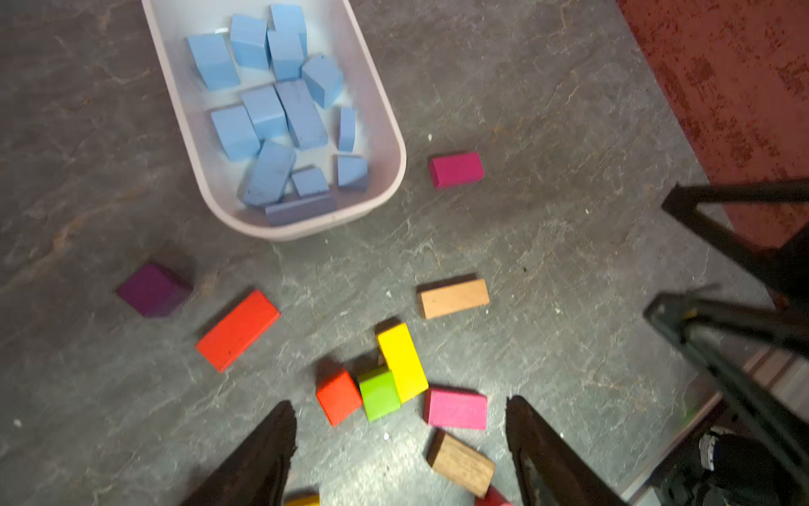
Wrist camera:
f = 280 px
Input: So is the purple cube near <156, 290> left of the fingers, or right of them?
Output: left
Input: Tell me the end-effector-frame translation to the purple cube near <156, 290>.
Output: 18.6 centimetres left; 3.4 centimetres down; 11.7 centimetres forward
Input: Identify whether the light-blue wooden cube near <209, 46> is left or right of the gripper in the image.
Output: left
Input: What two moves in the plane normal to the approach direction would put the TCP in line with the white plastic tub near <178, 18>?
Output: 19.6 centimetres left; 14.7 centimetres up
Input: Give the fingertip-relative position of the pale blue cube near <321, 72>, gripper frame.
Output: 8.0 centimetres left; 10.9 centimetres up; 26.9 centimetres forward
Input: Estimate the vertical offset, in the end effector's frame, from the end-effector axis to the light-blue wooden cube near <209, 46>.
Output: 12.7 centimetres up
